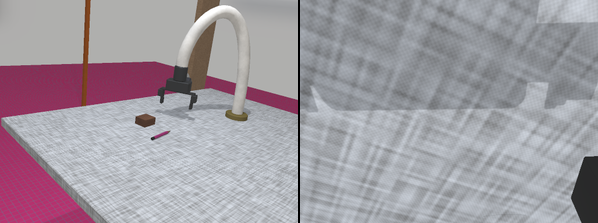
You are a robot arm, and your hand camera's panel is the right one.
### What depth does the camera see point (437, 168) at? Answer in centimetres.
Approximately 16.1 centimetres.

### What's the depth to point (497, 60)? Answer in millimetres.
Roughly 124 millimetres from the viewpoint.

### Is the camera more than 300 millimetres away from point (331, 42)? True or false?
false

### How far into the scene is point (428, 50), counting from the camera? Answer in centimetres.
It's 12.2 centimetres away.

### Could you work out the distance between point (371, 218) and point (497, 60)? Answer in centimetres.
Somewhere around 13.4 centimetres.

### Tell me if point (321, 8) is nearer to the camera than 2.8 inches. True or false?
false

